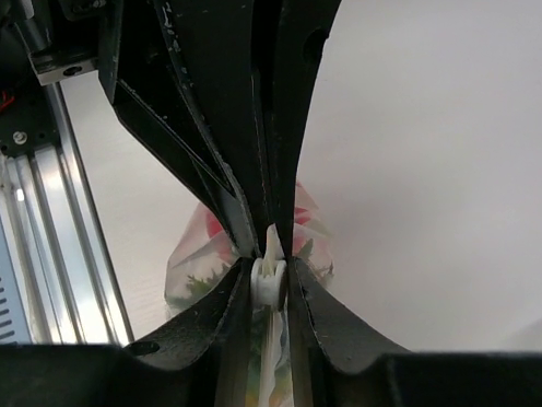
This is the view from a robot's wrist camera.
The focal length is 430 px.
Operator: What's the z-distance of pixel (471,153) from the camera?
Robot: Roughly 46.6 cm
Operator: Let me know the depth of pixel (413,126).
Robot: Roughly 47.3 cm
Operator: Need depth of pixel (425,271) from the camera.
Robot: Roughly 43.7 cm
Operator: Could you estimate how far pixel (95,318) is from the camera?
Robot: Roughly 42.4 cm
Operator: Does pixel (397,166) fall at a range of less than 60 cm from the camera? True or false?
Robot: True
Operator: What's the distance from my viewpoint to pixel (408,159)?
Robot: Roughly 46.4 cm
